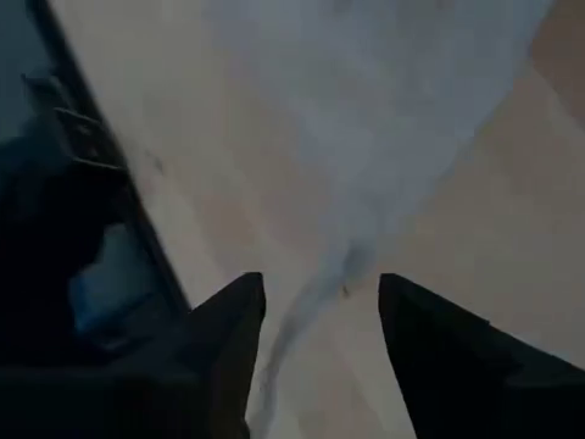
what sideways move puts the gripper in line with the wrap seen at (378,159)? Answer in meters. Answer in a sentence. The lateral offset of the wrap seen at (378,159) from the gripper fingertips is 0.045m to the right.
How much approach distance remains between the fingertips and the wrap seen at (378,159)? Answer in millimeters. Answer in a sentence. The approach depth from the fingertips to the wrap seen at (378,159) is about 128mm.
